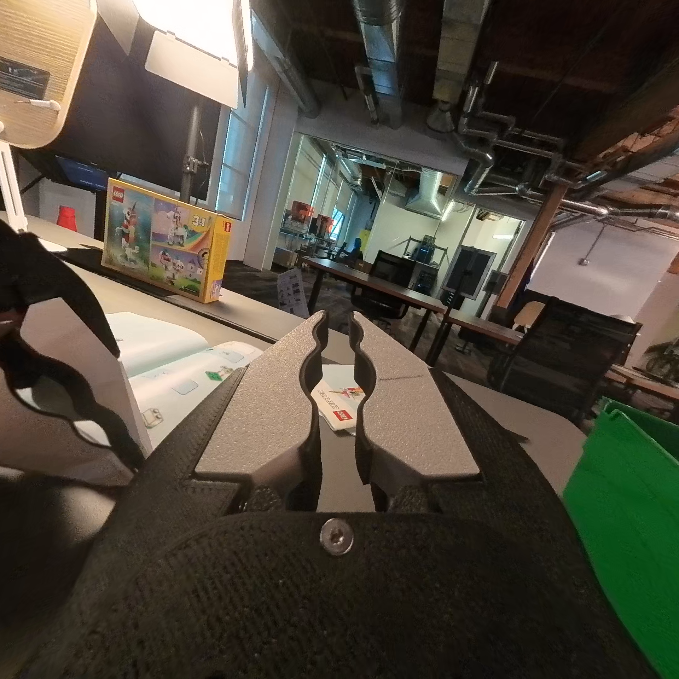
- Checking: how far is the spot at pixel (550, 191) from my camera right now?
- 13.8 feet.
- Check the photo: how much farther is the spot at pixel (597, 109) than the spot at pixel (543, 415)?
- 9.7 feet.
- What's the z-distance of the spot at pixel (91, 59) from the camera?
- 4.1 feet.
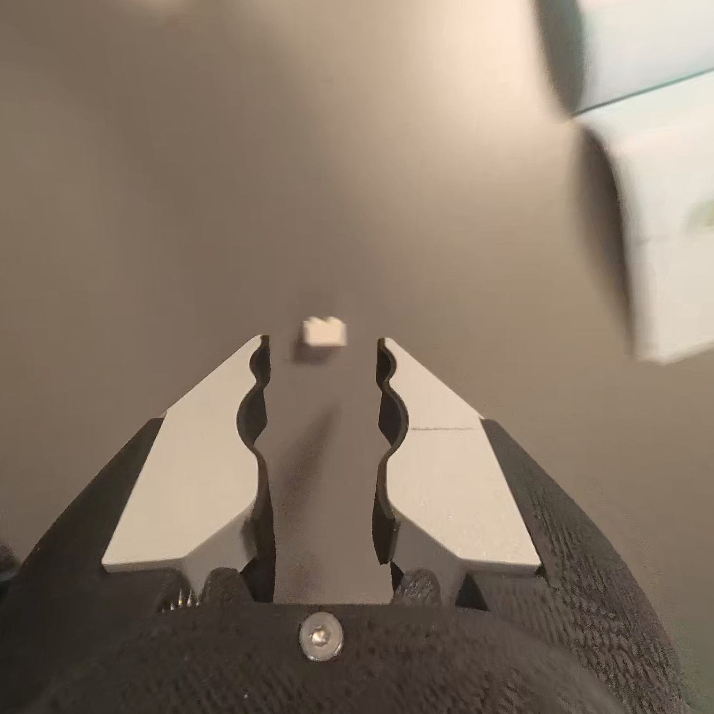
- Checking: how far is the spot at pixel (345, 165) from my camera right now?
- 0.6 feet.
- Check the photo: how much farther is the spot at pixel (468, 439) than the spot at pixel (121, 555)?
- 0.1 feet.
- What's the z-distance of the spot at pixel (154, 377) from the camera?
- 0.5 feet.
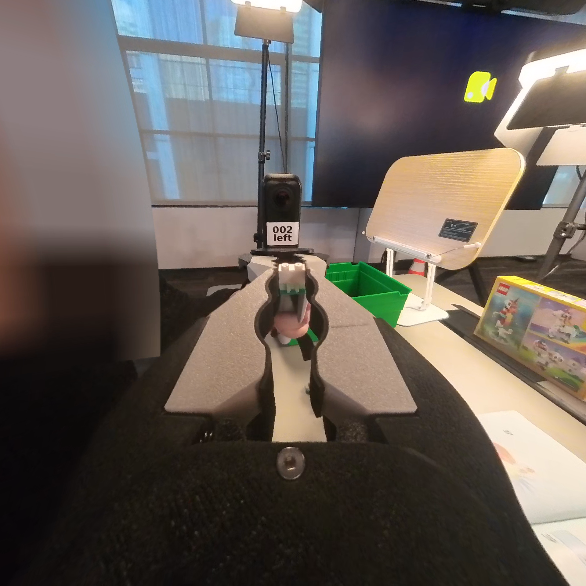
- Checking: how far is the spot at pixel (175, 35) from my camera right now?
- 7.3 feet.
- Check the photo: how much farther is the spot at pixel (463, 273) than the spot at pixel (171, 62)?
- 2.6 feet.
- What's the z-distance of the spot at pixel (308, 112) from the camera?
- 8.7 feet.
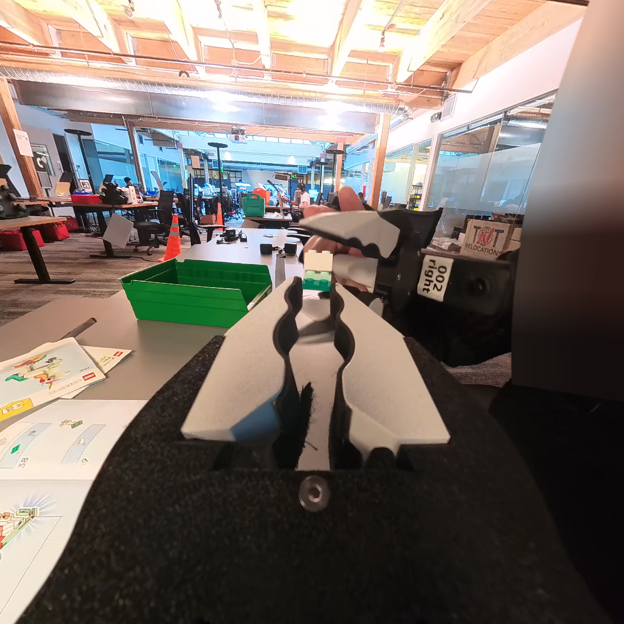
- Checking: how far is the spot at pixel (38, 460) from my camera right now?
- 0.9 feet.
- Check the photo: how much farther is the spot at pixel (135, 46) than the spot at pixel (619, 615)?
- 14.9 feet.
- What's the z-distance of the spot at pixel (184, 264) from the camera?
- 2.5 feet.
